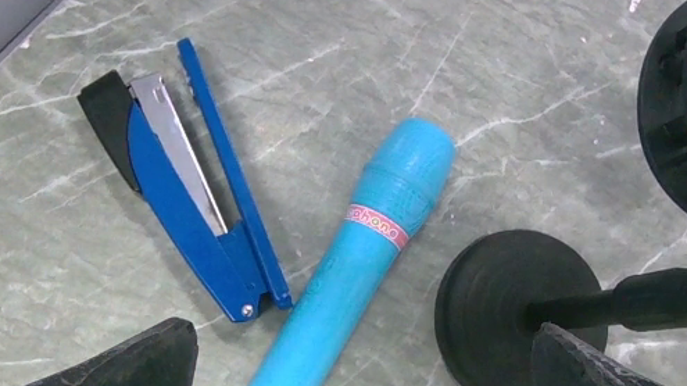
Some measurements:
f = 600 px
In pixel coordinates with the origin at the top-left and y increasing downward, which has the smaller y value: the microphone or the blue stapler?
the blue stapler
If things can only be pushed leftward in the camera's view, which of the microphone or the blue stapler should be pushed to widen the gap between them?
the blue stapler
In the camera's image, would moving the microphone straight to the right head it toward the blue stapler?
no
